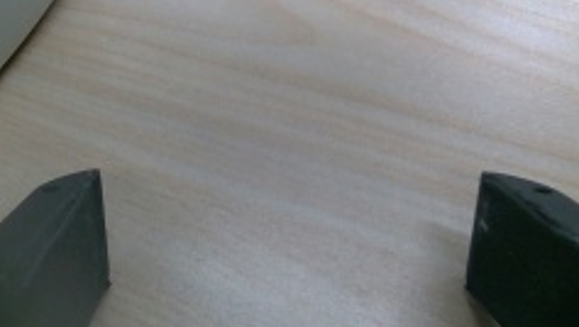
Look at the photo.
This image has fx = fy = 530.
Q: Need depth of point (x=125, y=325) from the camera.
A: About 10.3 centimetres from the camera.
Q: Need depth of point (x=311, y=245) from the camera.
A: About 11.4 centimetres from the camera.
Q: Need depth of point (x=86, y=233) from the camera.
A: About 8.2 centimetres from the camera.
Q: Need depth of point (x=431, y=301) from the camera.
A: About 11.0 centimetres from the camera.
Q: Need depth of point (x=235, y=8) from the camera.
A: About 14.4 centimetres from the camera.
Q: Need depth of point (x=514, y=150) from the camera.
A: About 12.9 centimetres from the camera.
